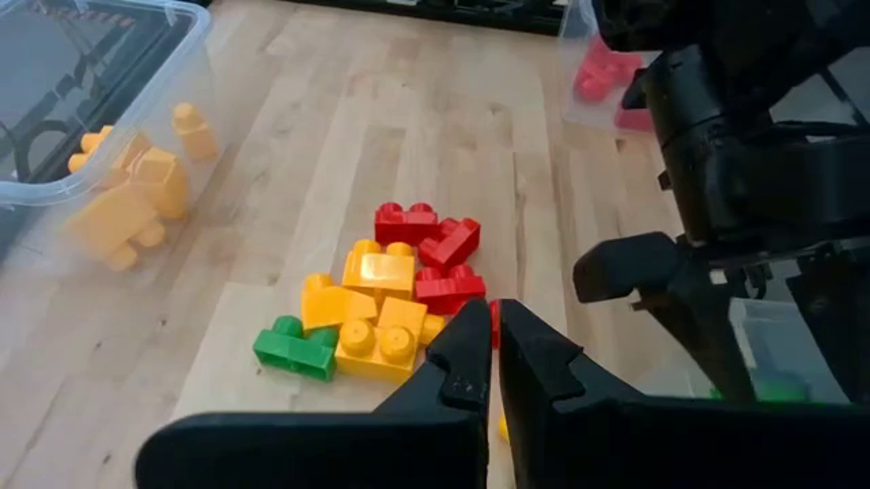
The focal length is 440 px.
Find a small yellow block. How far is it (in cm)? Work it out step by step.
Location: (333, 304)
Edge pixels: (302, 303), (364, 293)
Size in the image = √((364 - 302)² + (303 - 293)²) = 63 px
True size ≈ 5.4 cm
Depth = focal length × true size / size in the image = 440 × 5.4 / 63 = 37.7 cm
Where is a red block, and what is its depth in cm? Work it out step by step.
Location: (445, 292)
Edge pixels: (415, 293), (484, 287)
Size in the image = √((484 - 415)² + (293 - 287)²) = 69 px
True size ≈ 6.3 cm
Depth = focal length × true size / size in the image = 440 × 6.3 / 69 = 40.2 cm
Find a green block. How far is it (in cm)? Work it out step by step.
Location: (288, 352)
Edge pixels: (259, 335), (333, 355)
Size in the image = √((333 - 259)² + (355 - 335)²) = 77 px
True size ≈ 6.4 cm
Depth = focal length × true size / size in the image = 440 × 6.4 / 77 = 36.6 cm
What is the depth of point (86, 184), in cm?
28.9
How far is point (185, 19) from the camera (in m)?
0.413
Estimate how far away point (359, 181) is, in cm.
51.0
